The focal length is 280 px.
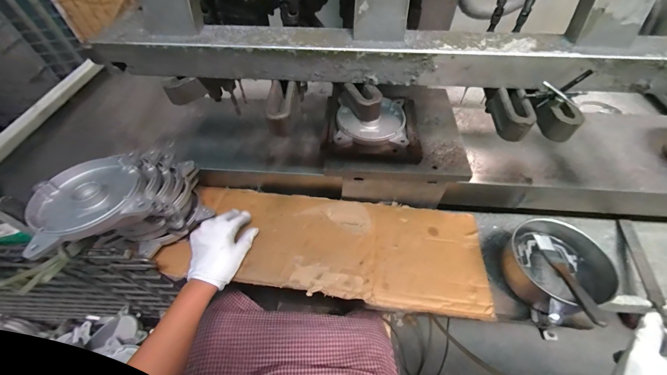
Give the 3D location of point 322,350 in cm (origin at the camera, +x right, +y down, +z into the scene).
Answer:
(-2.2, 33.9, 58.4)

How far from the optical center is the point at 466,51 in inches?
11.66

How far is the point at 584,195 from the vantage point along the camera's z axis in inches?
22.91

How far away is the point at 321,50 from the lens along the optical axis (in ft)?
1.00

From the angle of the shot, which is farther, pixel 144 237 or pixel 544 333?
pixel 544 333

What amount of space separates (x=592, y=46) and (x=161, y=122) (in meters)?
0.79

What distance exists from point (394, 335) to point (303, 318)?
0.56 m

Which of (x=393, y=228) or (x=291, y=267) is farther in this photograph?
(x=393, y=228)

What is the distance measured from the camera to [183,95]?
0.35 meters

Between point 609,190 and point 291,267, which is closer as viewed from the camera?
point 291,267

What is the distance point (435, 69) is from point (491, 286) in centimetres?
39.4

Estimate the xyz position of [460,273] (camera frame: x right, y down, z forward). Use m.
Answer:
(0.227, 0.153, 0.500)

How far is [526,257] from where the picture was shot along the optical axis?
48.3 centimetres

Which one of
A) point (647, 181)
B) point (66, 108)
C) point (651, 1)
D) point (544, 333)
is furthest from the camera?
point (544, 333)

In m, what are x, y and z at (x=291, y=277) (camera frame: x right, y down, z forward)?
(-0.075, 0.160, 0.499)

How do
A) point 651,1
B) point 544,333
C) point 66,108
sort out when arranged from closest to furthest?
point 651,1
point 66,108
point 544,333

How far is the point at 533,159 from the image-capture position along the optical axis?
60.5cm

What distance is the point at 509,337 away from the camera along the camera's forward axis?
45.90 inches

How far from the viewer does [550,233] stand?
49.5cm

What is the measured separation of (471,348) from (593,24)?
4.150ft

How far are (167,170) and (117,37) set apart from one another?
9.20 inches

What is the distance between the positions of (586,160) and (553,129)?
0.43 meters

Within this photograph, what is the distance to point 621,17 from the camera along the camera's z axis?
0.926 ft
